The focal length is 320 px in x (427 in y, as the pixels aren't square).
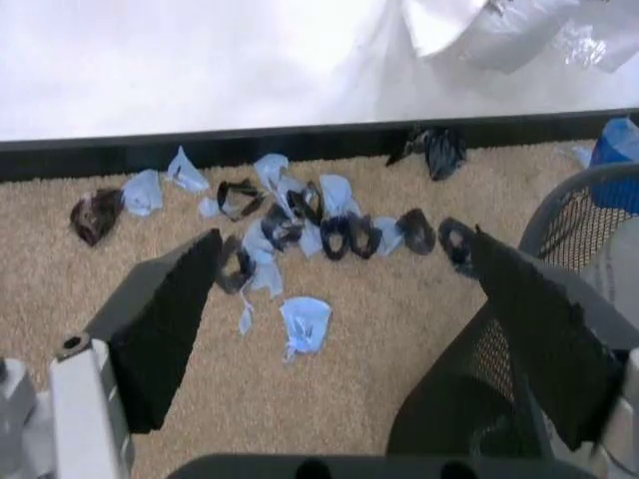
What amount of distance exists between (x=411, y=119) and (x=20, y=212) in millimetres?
555

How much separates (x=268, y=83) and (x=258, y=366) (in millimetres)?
267

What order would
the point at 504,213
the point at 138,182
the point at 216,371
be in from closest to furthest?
the point at 216,371, the point at 138,182, the point at 504,213

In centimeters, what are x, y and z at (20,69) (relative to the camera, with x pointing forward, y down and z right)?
(35.0, -14.0, -32.4)

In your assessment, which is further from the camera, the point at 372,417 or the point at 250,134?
the point at 250,134

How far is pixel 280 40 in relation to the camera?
1.262ft

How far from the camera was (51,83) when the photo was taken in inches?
14.38

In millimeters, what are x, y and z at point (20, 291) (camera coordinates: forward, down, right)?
(381, 45, -353)

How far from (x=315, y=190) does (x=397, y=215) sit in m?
0.131

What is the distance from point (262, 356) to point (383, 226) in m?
0.224

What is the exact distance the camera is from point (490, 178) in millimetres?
557

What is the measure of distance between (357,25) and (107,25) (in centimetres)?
27.6

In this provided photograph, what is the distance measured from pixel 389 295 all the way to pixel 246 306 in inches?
7.54

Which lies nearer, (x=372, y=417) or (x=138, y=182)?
(x=372, y=417)

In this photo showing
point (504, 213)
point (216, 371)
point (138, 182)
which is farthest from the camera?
point (504, 213)

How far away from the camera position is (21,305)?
0.375 meters

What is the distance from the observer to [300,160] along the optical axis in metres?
0.504

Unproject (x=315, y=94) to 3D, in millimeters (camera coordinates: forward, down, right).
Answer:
(445, -151, -5)

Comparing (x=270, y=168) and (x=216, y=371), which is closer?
(x=216, y=371)

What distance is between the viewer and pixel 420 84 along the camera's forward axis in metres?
0.469

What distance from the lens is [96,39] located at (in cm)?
34.5

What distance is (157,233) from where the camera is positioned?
43.4 centimetres

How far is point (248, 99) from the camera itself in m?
0.431
